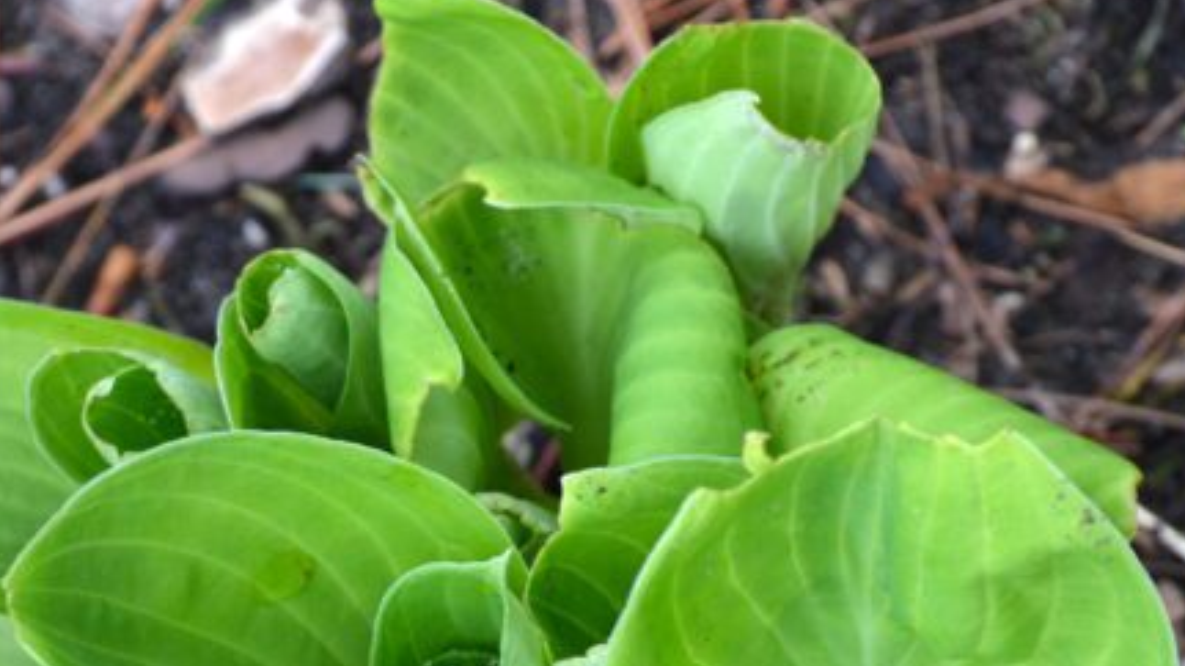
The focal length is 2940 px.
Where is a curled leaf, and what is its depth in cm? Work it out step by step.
Position in the image: (751, 138)
Edge pixels: (707, 26), (790, 301)
Span in the image = sqrt((790 - 707)^2 + (301 - 26)^2) = 287 px
Real span: about 6.0 cm
Distance from the camera = focal length * real span / span in the image = 2940 * 6.0 / 287 = 61.5 cm
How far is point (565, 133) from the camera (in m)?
0.659
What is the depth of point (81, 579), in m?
0.547
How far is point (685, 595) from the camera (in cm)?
52.1
